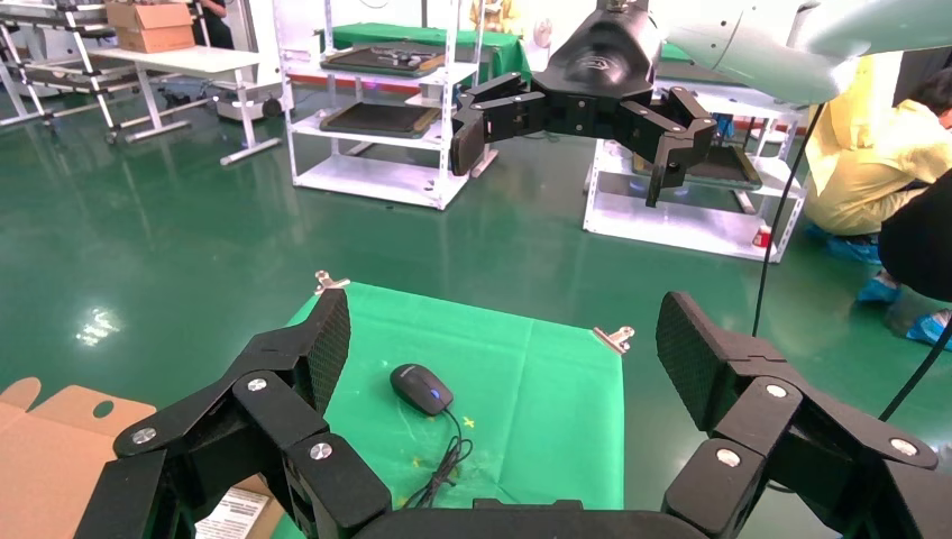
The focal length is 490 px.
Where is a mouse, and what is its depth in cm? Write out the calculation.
Position in the image: (421, 390)
Opposite edges: (398, 367), (441, 410)
Span in the image = √((441 - 398)² + (410 - 367)²) = 61 px
True span ≈ 8.8 cm
Distance = focal length × true span / span in the image = 490 × 8.8 / 61 = 70.7 cm
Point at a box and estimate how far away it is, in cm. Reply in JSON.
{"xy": [57, 437], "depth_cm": 60.6}
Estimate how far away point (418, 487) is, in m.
0.599
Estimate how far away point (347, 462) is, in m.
0.084
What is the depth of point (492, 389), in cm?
73.7
